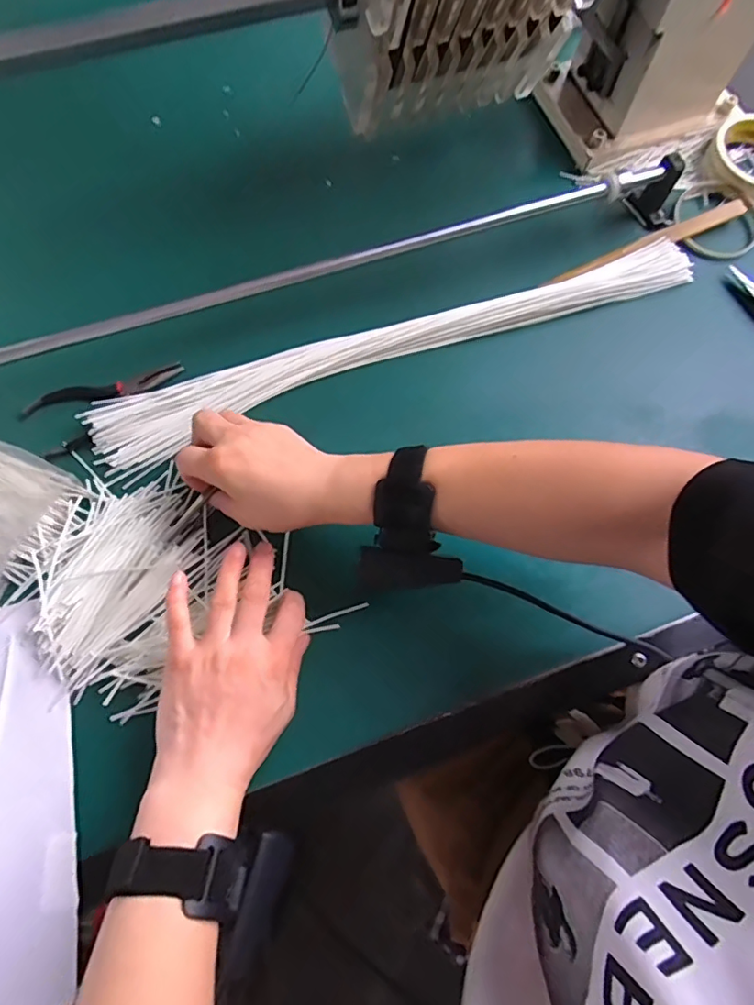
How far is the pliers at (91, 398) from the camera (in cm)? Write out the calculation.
Edge pixels: (20, 420), (178, 362)
True size across the line of sight ≈ 13.7 cm
Size in pixels = √((178 − 20)² + (420 − 362)²) = 168 px
Focal length ≈ 530 px
Distance from the camera = focal length × true size ÷ size in pixels = 530 × 13.7 ÷ 168 = 43.2 cm
